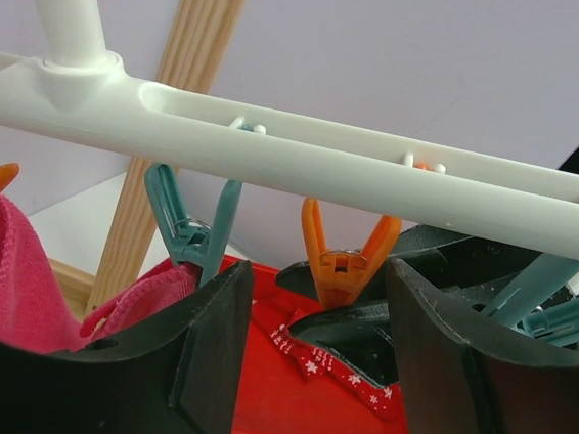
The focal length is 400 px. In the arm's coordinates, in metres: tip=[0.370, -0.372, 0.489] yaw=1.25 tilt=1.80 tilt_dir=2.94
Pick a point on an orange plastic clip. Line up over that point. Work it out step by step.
Orange plastic clip: pixel (340, 258)
Spot straight below the gripper: (317, 269)
Gap right in the image ≈ 0.005 m
Gap up in the image ≈ 0.001 m
Image right, in the arm's axes = (cos(yaw), sin(yaw)) = (cos(1.25), sin(1.25)) = (0.315, 0.949)
Image up, in the arm's axes = (-sin(yaw), cos(yaw)) = (-0.949, 0.315)
Move = gap right × image right + gap up × image up = 0.005 × (0.315, 0.949) + 0.001 × (-0.949, 0.315) = (0.001, 0.005) m
Goal = tip + move = (0.370, -0.372) + (0.001, 0.005) = (0.371, -0.367) m
Length of the move = √(0.001² + 0.005²) = 0.005 m
Lined up before the move (within 0.02 m)? 0.005 < 0.02, so yes
